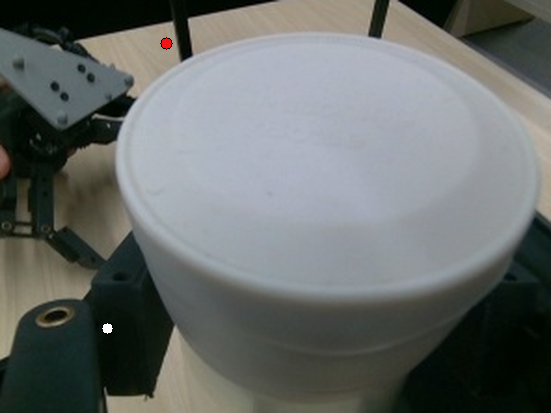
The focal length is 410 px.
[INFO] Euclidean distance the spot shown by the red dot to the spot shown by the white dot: 0.470 m
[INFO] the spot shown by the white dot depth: 0.070 m
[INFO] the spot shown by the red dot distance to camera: 0.476 m
